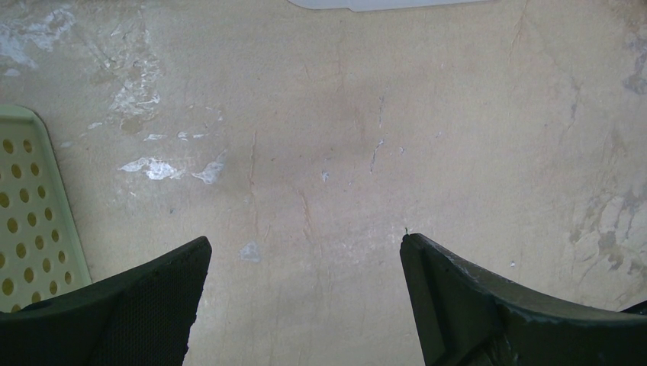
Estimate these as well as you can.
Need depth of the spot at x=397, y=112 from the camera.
Its depth is about 11 in.
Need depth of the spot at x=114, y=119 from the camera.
Its depth is about 9 in.
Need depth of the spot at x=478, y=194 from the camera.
Its depth is about 12 in.
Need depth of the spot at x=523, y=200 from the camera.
Its depth is about 13 in.
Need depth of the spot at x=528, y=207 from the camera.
Its depth is about 13 in.
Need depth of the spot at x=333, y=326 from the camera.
Its depth is about 11 in.
